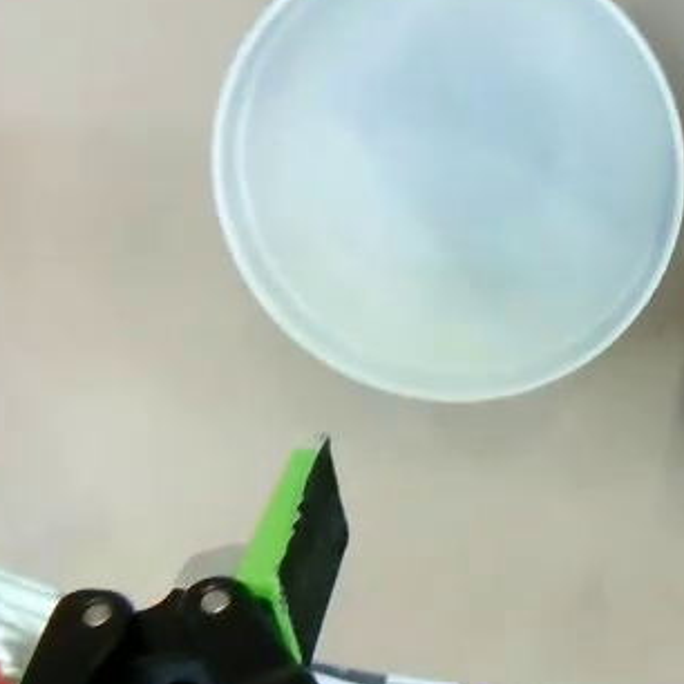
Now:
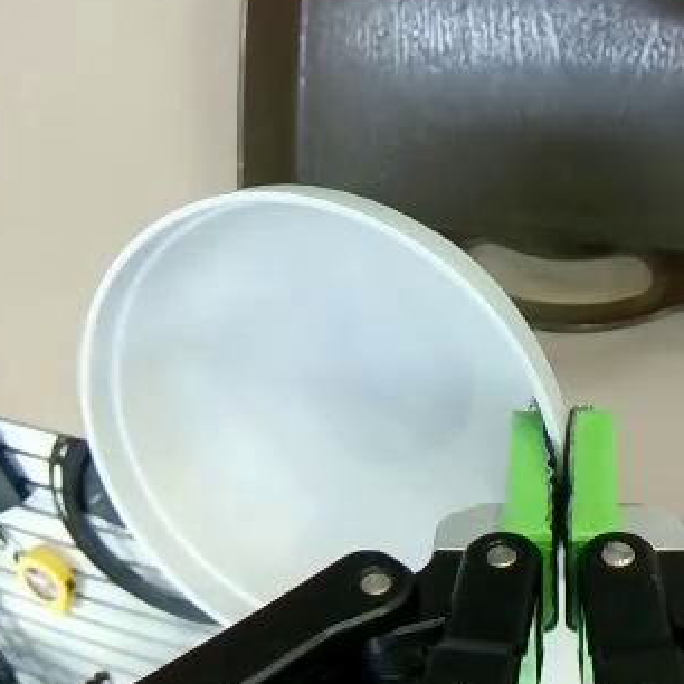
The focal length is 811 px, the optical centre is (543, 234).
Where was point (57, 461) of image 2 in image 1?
hidden
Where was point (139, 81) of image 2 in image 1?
[500, 222]
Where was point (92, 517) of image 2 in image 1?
hidden
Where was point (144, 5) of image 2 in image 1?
[517, 96]
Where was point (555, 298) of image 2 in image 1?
out of view
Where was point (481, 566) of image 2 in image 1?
on the gripper
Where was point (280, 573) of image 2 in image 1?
out of view
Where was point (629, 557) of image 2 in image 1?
on the gripper
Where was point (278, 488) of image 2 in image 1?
out of view
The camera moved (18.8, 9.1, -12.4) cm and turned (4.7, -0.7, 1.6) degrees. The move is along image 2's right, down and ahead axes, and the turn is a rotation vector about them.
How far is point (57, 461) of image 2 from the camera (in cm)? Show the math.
Match in image 1: hidden, so can't triangulate
Depth ≈ 57.1 cm
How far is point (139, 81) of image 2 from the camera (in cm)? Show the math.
Match in image 1: (500, 222)
Lens distortion: too large to triangulate
Depth ≈ 35.9 cm
